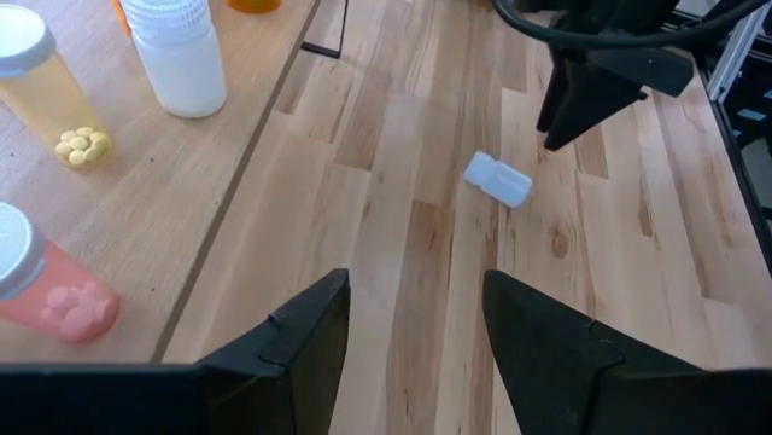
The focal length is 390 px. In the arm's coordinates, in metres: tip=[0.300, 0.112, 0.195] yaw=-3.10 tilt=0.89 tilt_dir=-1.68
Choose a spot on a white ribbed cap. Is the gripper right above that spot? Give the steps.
White ribbed cap: pixel (28, 41)
Spot straight below the gripper: (351, 388)
Offset right in the image ≈ -0.130 m
Offset up in the image ≈ 0.075 m
Image right, in the arm's axes = (cos(yaw), sin(yaw)) = (cos(-3.10), sin(-3.10)) = (-0.999, -0.042)
Image up, in the arm's axes = (-sin(yaw), cos(yaw)) = (0.042, -0.999)
Move = offset right × image right + offset up × image up = -0.130 × (-0.999, -0.042) + 0.075 × (0.042, -0.999) = (0.133, -0.069) m
New position = tip + move = (0.300, 0.112) + (0.133, -0.069) = (0.433, 0.043) m
Length of the move = √(0.133² + (-0.069)²) = 0.150 m
Lined up (within 0.02 m)? 0.150 ≥ 0.02, so no
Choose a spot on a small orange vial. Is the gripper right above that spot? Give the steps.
Small orange vial: pixel (57, 300)
Spot straight below the gripper: (351, 388)
Offset right in the image ≈ -0.108 m
Offset up in the image ≈ -0.001 m
Image right, in the arm's axes = (cos(yaw), sin(yaw)) = (cos(-3.10), sin(-3.10)) = (-0.999, -0.042)
Image up, in the arm's axes = (-sin(yaw), cos(yaw)) = (0.042, -0.999)
Move = offset right × image right + offset up × image up = -0.108 × (-0.999, -0.042) + (-0.001) × (0.042, -0.999) = (0.108, 0.006) m
New position = tip + move = (0.300, 0.112) + (0.108, 0.006) = (0.408, 0.118) m
Length of the move = √(0.108² + 0.006²) = 0.108 m
Lined up (within 0.02 m)? 0.108 ≥ 0.02, so no
